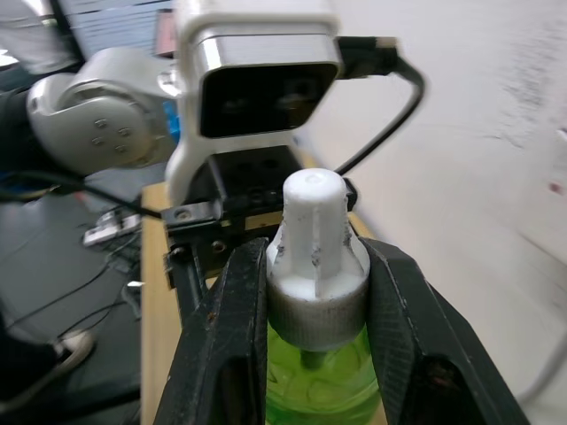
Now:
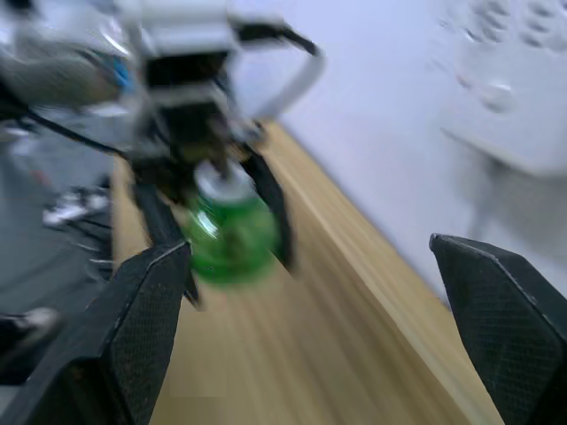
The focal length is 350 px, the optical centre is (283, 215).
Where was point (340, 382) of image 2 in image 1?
out of view
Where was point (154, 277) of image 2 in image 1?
on the gripper
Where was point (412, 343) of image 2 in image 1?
out of view
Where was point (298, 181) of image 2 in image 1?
hidden
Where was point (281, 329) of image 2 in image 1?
hidden
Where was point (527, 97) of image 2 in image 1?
out of view
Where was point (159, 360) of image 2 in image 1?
on the gripper
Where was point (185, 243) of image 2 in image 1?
on the gripper
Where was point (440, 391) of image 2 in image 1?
out of view
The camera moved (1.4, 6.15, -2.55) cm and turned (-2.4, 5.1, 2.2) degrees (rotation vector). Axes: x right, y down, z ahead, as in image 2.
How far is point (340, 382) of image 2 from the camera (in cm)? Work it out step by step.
In image 1: out of view, so can't triangulate
Depth by eye ≈ 30.2 cm
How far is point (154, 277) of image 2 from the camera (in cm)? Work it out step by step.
In image 1: it moves with the camera, so can't triangulate
Depth by eye ≈ 7.6 cm
